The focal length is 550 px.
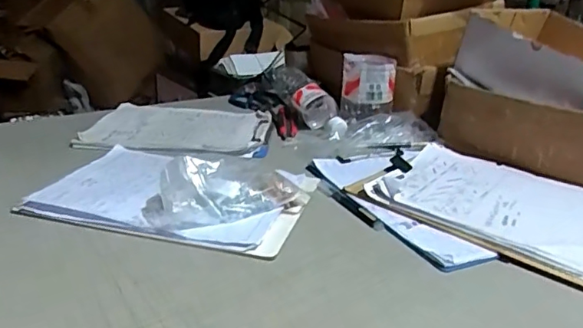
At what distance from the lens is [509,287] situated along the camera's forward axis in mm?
545

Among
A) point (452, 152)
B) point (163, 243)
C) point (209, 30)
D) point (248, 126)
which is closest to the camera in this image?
point (163, 243)

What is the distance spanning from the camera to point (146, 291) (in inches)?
20.63

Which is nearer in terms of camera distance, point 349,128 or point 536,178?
point 536,178

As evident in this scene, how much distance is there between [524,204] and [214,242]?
1.312ft

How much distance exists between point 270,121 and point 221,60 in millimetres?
526

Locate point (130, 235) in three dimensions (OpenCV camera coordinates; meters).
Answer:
(-0.182, 0.081, 0.615)

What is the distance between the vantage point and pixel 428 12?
95.2 centimetres

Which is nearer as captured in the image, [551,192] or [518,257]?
[518,257]

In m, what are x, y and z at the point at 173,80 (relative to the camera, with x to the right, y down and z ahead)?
(-0.355, -0.253, 1.644)

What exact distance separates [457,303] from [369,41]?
59.0 cm

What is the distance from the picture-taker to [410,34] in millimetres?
925

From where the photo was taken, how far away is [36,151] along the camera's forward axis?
86.2cm

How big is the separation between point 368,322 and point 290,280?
9.3cm

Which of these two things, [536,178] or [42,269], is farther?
[536,178]

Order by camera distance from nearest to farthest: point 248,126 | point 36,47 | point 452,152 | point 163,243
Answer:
1. point 163,243
2. point 452,152
3. point 248,126
4. point 36,47

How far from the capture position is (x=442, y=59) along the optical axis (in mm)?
954

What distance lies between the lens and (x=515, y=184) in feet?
2.493

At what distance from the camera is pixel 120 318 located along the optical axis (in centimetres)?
48.4

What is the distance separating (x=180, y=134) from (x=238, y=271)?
1.433 feet

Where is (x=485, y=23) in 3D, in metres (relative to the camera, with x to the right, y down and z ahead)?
(0.300, -0.217, 0.843)

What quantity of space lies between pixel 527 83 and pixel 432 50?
0.184 meters

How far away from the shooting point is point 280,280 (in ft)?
1.769
